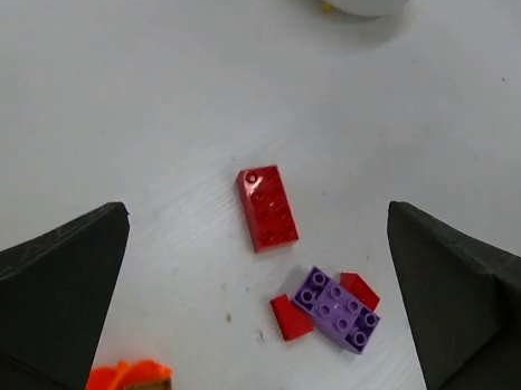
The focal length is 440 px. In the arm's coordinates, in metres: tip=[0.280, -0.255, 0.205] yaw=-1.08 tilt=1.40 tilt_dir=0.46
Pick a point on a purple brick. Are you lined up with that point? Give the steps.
Purple brick: pixel (339, 314)
Where the gripper would land if lowered straight down: (211, 312)
Gap right in the picture ≈ 0.091 m
Gap up in the picture ≈ -0.001 m
Picture right, in the arm's axes = (cos(yaw), sin(yaw)) = (cos(-1.08), sin(-1.08)) = (0.471, -0.882)
Picture up, in the arm's axes = (-sin(yaw), cos(yaw)) = (0.882, 0.471)
Move = gap right × picture right + gap up × picture up = 0.091 × (0.471, -0.882) + (-0.001) × (0.882, 0.471) = (0.042, -0.081) m
Target = tip + move = (0.280, -0.255) + (0.042, -0.081) = (0.322, -0.336) m
Distance to move = √(0.042² + (-0.081)²) = 0.091 m
Lined up (within 0.02 m)? 0.091 ≥ 0.02, so no
